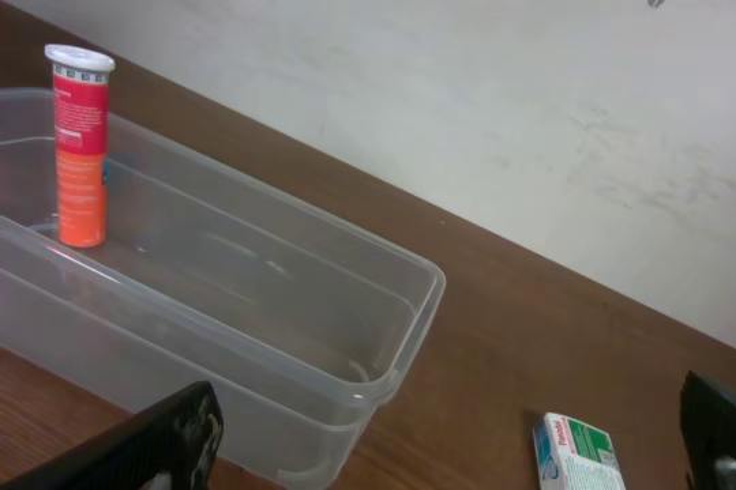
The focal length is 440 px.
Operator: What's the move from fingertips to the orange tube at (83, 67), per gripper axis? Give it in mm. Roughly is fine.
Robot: left 217 mm / up 58 mm / forward 218 mm
